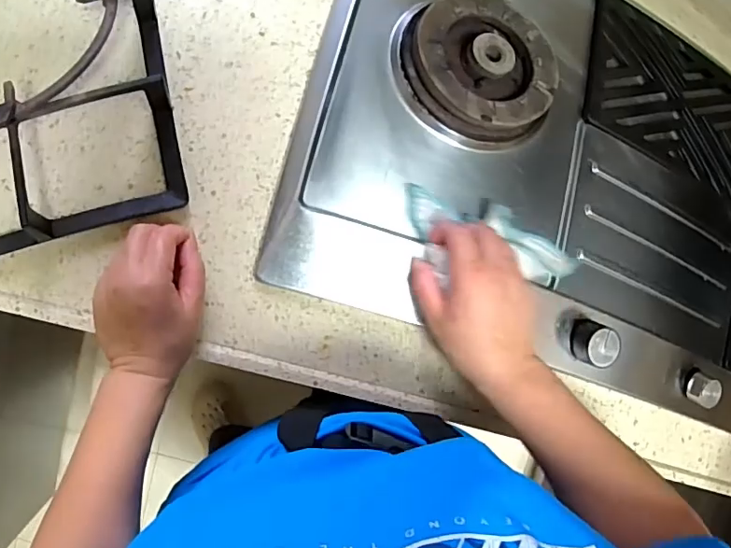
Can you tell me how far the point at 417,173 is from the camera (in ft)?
1.62

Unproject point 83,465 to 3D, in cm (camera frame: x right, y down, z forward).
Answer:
(-19.3, 12.5, 34.3)

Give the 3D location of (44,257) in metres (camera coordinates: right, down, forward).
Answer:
(-0.260, -0.025, 0.423)

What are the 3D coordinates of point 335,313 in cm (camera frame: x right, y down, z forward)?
(-2.5, 3.3, 47.7)

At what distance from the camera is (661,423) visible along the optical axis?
0.55 metres

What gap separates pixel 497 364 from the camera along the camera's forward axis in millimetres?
414

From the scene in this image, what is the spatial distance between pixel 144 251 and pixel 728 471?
697 millimetres

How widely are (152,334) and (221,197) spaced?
0.13 m

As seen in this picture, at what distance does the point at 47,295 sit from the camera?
16.49 inches

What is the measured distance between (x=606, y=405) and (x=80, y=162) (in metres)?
0.54

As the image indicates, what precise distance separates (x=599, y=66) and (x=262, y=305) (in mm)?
421

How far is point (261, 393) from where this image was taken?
1209 millimetres

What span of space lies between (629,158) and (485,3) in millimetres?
213

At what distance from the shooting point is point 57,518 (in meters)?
0.32

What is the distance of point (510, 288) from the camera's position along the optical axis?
0.43 m

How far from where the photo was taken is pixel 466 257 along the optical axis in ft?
1.42

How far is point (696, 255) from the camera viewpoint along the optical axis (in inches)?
22.49
